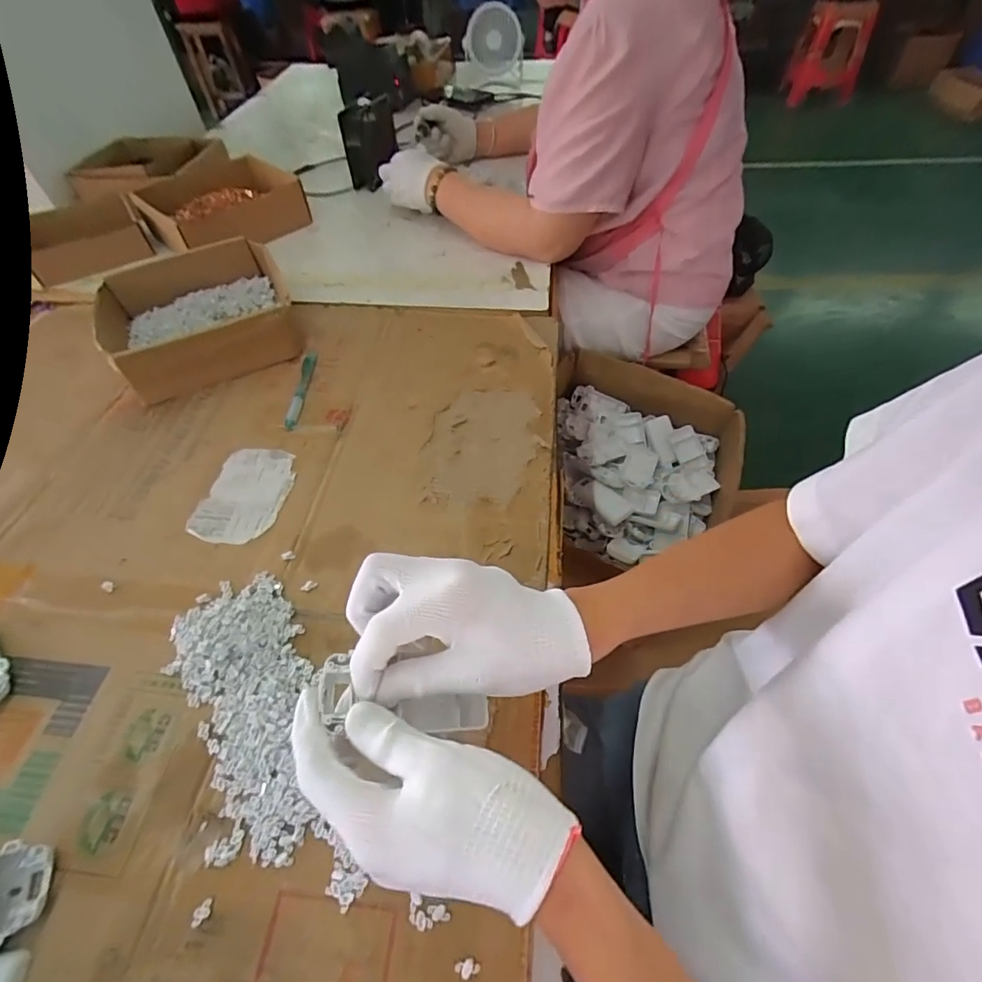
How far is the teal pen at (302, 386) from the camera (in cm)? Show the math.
Edge pixels: (312, 351), (289, 430)
Physical size across the line of sight ≈ 9.8 cm
Size in pixels = sqrt((312 - 289)^2 + (430 - 351)^2) = 82 px
Focal length ≈ 500 px
Depth = focal length * physical size / size in pixels = 500 * 9.8 / 82 = 59.8 cm
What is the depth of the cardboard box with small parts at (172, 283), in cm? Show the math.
Edge pixels: (101, 350), (285, 288)
Physical size across the line of sight ≈ 25.1 cm
Size in pixels = sqrt((285 - 101)^2 + (350 - 288)^2) = 194 px
Depth = focal length * physical size / size in pixels = 500 * 25.1 / 194 = 64.7 cm
